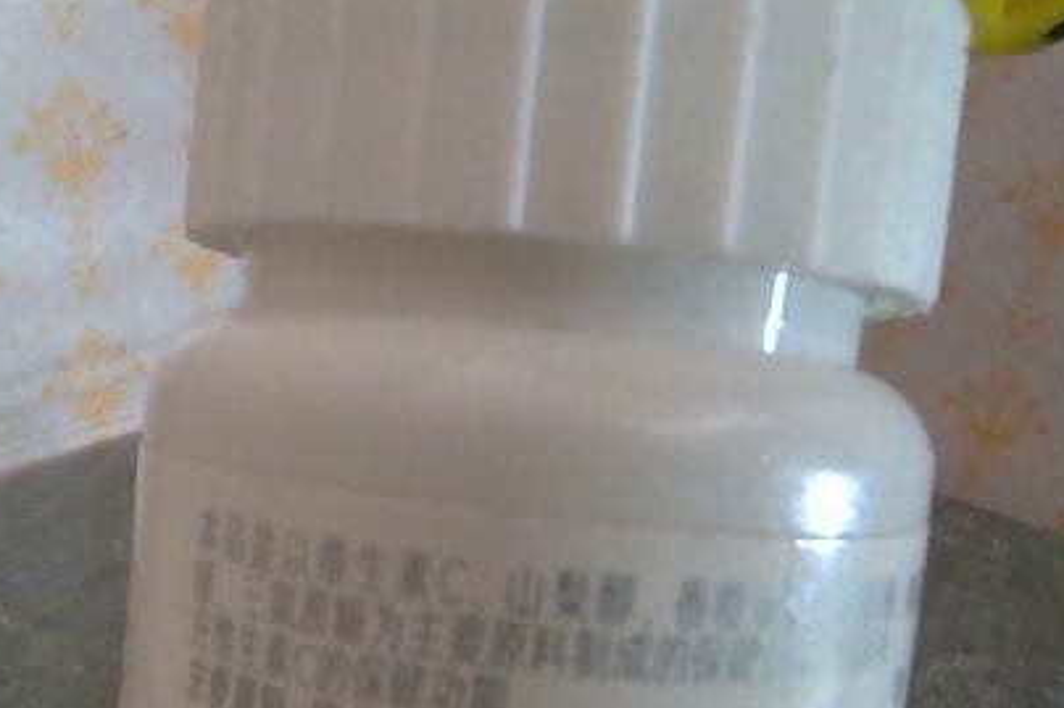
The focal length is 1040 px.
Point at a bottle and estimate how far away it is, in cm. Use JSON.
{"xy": [525, 580], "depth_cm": 4.9}
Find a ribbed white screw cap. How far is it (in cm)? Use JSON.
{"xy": [583, 46], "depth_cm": 4.9}
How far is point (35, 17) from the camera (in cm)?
46.3
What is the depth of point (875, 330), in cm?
63.0
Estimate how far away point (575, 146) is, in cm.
5.0
